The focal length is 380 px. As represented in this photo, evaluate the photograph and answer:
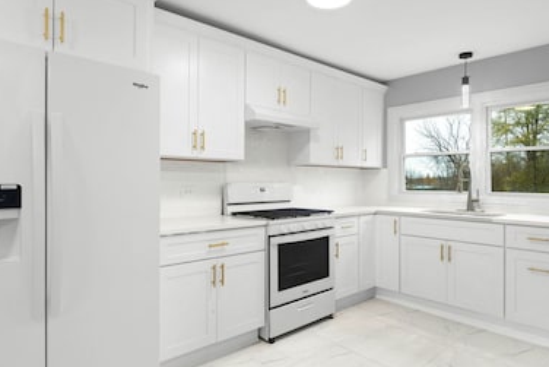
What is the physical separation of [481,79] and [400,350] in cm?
272

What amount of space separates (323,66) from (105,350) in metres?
3.04

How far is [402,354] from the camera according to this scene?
9.12 feet

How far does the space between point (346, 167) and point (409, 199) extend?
0.83m

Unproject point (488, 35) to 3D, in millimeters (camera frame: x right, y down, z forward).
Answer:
(1828, -1255, 3154)

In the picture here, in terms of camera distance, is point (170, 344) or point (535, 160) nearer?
point (170, 344)

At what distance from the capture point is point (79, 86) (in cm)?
195

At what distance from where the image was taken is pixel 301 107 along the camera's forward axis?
3691 millimetres

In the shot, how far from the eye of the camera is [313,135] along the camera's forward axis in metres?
3.86

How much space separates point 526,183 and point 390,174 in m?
1.46

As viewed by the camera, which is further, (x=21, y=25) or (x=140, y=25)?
(x=140, y=25)

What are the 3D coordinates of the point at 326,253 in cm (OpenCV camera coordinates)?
(48, 64, 350)

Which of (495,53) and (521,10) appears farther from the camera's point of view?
(495,53)

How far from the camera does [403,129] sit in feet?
14.9

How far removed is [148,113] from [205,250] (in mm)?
1029

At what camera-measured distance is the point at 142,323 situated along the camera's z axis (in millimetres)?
2186

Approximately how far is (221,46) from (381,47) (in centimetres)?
149

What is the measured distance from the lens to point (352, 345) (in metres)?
2.95

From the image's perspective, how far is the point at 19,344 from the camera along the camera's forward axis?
181cm

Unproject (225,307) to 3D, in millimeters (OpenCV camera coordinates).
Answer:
(-343, 896, 2818)

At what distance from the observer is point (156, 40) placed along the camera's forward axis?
2.72 metres

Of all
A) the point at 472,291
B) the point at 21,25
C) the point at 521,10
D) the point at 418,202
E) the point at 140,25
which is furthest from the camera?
the point at 418,202

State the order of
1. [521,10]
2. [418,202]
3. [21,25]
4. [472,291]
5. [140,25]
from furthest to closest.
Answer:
[418,202], [472,291], [521,10], [140,25], [21,25]
